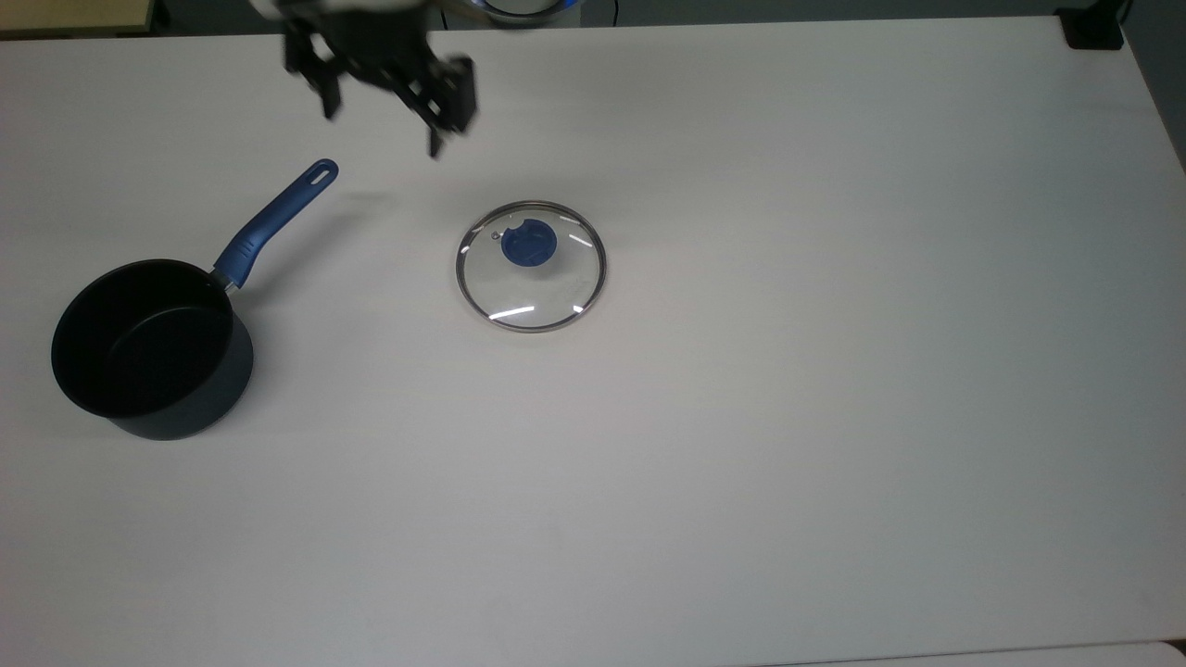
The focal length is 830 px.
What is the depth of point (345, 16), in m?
0.55
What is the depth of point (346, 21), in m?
0.55
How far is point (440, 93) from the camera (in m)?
0.65
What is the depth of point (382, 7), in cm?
54.5
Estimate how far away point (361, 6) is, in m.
0.54
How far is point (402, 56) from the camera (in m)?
0.60
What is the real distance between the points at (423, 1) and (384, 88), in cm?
8.8
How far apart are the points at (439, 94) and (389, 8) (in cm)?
10.9
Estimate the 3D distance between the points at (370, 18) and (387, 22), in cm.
1.2
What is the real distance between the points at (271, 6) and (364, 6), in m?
0.06
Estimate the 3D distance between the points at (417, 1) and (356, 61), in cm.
7.4
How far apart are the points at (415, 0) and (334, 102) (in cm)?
16.7
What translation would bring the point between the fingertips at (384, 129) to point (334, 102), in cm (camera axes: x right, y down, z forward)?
-4.0, -2.0, -1.0
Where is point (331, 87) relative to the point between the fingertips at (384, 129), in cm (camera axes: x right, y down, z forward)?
-3.7, -2.8, -2.5
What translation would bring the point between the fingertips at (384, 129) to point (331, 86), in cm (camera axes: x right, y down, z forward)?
-3.7, -2.8, -2.6
